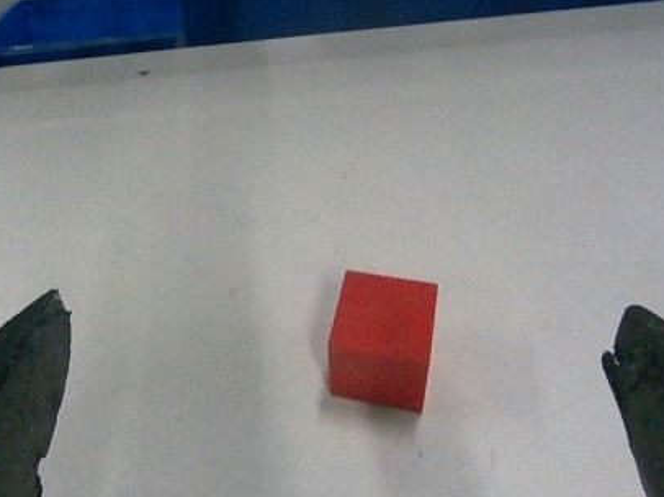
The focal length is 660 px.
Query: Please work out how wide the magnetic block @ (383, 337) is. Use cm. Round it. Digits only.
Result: 3
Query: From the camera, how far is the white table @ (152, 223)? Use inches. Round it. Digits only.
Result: 13
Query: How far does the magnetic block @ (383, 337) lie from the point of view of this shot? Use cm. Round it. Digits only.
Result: 23
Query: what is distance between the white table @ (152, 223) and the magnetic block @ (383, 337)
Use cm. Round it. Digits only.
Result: 15
